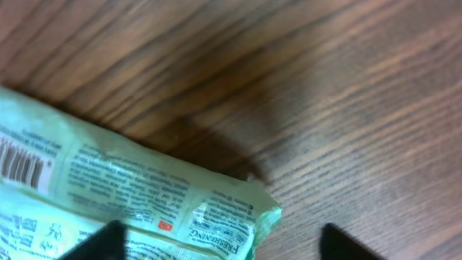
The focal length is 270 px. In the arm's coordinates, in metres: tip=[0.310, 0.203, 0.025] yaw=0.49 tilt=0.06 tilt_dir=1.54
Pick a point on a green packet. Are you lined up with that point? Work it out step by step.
Green packet: pixel (72, 178)
Where the gripper would land: (228, 224)
Offset right in the image ≈ -0.058 m
Offset up in the image ≈ 0.016 m
Image right, in the arm's axes = (cos(yaw), sin(yaw)) = (cos(0.49), sin(0.49)) = (0.882, 0.471)
Image up, in the arm's axes = (-sin(yaw), cos(yaw)) = (-0.471, 0.882)
Move = offset right · image right + offset up · image up = -0.058 · (0.882, 0.471) + 0.016 · (-0.471, 0.882) = (-0.059, -0.013) m
Target = tip + move = (0.310, 0.203) + (-0.059, -0.013) = (0.251, 0.190) m
Distance to move = √((-0.059)² + (-0.013)²) = 0.060 m
Lined up (within 0.02 m)? 0.060 ≥ 0.02, so no
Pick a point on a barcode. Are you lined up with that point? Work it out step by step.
Barcode: pixel (21, 166)
Where the gripper would land: (228, 224)
Offset right in the image ≈ -0.077 m
Offset up in the image ≈ 0.021 m
Image right, in the arm's axes = (cos(yaw), sin(yaw)) = (cos(0.49), sin(0.49)) = (0.882, 0.471)
Image up, in the arm's axes = (-sin(yaw), cos(yaw)) = (-0.471, 0.882)
Move = offset right · image right + offset up · image up = -0.077 · (0.882, 0.471) + 0.021 · (-0.471, 0.882) = (-0.078, -0.018) m
Target = tip + move = (0.310, 0.203) + (-0.078, -0.018) = (0.232, 0.185) m
Distance to move = √((-0.078)² + (-0.018)²) = 0.080 m
Lined up (within 0.02 m)? 0.080 ≥ 0.02, so no
